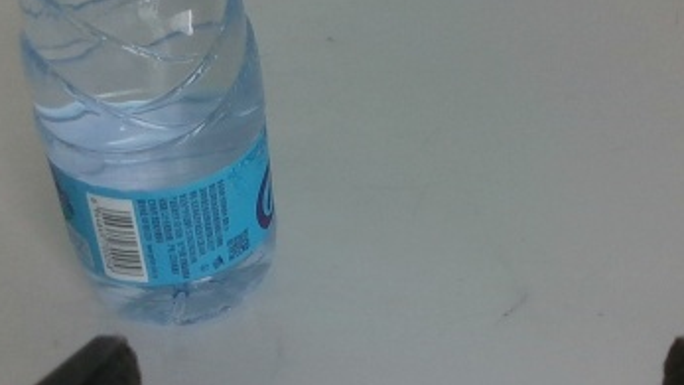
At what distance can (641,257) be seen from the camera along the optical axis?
12.22 inches

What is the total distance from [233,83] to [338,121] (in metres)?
0.13

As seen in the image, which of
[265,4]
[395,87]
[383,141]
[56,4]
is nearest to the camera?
[56,4]

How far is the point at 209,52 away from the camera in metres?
0.23

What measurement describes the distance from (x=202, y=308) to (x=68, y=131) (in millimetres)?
76

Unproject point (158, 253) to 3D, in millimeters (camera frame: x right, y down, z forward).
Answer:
(-53, 18, 259)

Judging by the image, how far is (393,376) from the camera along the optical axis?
0.889 ft

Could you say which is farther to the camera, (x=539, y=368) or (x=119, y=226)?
(x=539, y=368)

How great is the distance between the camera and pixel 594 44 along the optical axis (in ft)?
1.39

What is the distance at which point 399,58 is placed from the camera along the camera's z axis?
0.41 m

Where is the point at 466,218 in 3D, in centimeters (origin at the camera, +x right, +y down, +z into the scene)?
(4.6, 0.9, 32.7)

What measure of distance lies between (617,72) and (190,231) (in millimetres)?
233

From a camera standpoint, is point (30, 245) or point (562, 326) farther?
point (30, 245)

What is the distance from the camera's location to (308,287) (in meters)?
0.30

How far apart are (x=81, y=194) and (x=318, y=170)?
0.387 ft

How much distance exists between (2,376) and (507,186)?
0.19 metres

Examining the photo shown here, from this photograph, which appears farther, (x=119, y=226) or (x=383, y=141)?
(x=383, y=141)

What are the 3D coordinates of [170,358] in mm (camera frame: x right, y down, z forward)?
(-53, 51, 277)

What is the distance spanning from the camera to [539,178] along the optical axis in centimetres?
34.4

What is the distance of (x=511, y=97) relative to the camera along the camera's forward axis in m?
0.39

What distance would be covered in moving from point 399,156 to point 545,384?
0.12 m

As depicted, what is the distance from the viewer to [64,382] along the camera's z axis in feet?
0.33

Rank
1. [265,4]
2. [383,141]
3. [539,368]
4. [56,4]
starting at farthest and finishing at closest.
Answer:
[265,4] > [383,141] > [539,368] > [56,4]
